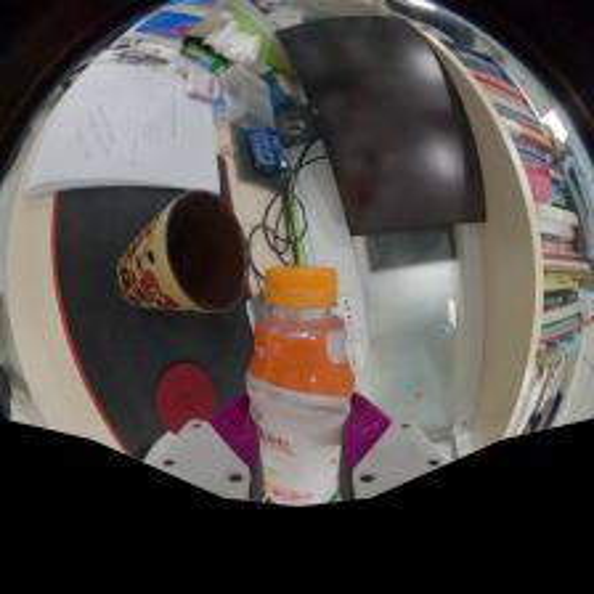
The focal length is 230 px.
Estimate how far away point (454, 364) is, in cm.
49.7
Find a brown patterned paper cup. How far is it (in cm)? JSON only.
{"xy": [192, 255], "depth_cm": 20.4}
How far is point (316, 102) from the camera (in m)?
0.33
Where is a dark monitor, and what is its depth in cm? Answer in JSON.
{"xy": [399, 139], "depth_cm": 33.3}
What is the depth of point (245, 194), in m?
0.39
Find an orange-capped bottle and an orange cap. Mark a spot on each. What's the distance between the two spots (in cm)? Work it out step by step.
Orange-capped bottle: at (300, 383), depth ≈ 9.4 cm
Orange cap: at (290, 279), depth ≈ 9.8 cm
Offset across the image ≈ 4.4 cm
Depth offset = 9.8 - 9.4 = 0.4 cm
Straight-line distance = sqrt(offset across the image^2 + depth offset^2) = sqrt(4.4^2 + 0.4^2) = 4.4 cm
